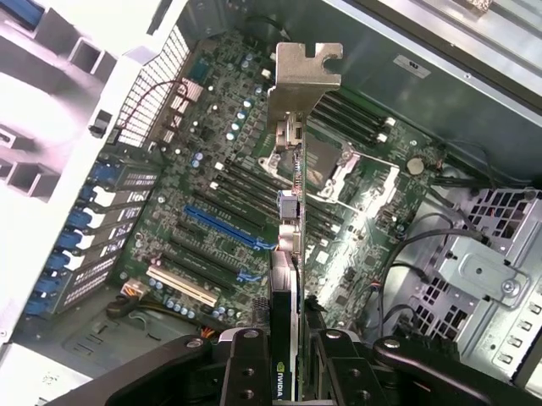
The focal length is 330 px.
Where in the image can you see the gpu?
(288,253)

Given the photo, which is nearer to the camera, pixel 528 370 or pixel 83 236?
pixel 83 236

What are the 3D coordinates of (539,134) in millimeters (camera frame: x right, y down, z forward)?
(210, -57, 257)

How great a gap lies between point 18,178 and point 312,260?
13.32 inches

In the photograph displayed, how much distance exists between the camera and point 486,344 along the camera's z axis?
0.324m

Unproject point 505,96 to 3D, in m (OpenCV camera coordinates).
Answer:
(0.171, -0.081, 0.240)

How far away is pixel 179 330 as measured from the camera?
370 millimetres

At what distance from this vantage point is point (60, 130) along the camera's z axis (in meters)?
0.389

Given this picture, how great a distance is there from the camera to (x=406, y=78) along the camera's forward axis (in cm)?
29.6

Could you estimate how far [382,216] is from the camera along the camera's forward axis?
1.281ft

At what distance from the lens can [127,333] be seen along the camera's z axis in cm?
32.1

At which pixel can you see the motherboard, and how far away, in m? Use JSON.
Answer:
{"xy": [212, 169], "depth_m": 0.381}

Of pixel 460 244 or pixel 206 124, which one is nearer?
pixel 460 244

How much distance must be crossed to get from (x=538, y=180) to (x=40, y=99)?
561mm

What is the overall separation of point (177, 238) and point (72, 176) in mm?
168

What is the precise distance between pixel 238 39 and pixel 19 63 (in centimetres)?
22.0

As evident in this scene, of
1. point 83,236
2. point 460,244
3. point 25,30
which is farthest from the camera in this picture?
point 25,30

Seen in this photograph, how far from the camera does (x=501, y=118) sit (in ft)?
0.875

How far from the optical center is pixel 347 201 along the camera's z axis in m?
0.388
